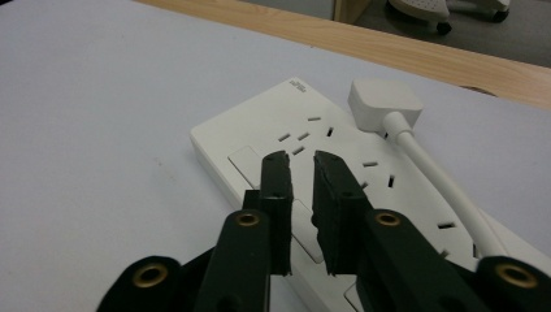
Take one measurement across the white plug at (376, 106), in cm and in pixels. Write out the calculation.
True size ~ 3.9 cm
Endpoints: (349, 103), (420, 112)
Size in the image = sqrt((420 - 349)**2 + (112 - 103)**2) = 72 px
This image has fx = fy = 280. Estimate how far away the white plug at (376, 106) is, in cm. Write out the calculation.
Depth = focal length * true size / size in the image = 280 * 3.9 / 72 = 15.2 cm
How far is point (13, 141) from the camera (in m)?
0.207
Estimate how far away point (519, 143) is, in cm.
18.3
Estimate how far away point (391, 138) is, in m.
0.146
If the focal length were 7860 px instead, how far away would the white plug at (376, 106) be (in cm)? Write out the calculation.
Depth = focal length * true size / size in the image = 7860 * 3.9 / 72 = 425.8 cm
